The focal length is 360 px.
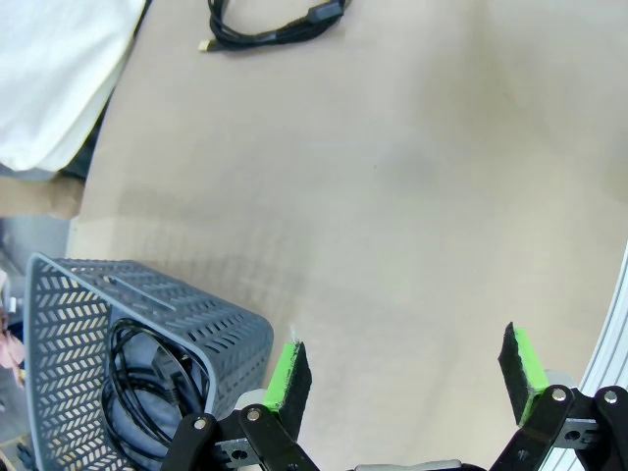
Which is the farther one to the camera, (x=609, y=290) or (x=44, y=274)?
(x=44, y=274)

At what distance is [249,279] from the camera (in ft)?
1.08

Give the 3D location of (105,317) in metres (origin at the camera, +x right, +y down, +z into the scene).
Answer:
(-0.247, 0.089, 0.362)

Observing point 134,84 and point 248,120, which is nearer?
point 248,120

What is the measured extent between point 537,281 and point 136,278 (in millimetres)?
360

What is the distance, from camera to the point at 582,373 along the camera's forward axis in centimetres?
25.1

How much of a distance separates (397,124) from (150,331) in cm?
30.1

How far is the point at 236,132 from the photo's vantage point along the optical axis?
0.33 meters

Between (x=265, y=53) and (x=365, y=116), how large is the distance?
127 mm

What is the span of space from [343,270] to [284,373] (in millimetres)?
198

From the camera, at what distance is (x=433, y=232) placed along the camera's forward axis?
0.947 feet

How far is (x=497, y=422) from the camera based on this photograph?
0.890 feet

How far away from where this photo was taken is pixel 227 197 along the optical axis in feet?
1.10

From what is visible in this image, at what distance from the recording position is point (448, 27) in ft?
0.92

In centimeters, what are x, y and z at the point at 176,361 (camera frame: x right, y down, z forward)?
(-12.8, 11.1, 29.8)

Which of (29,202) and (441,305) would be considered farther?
(29,202)

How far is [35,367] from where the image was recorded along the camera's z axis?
0.883 feet
